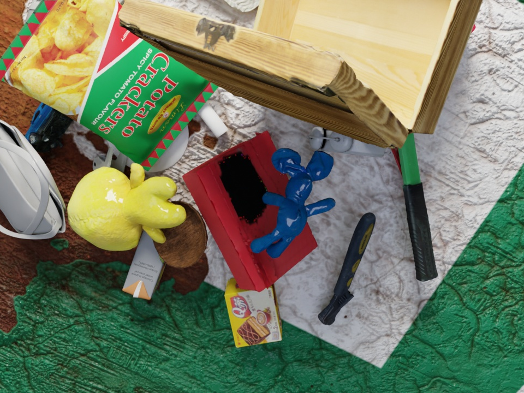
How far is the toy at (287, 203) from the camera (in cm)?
69.9
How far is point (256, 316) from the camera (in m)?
0.84
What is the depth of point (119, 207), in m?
0.71
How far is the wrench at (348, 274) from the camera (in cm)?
82.2
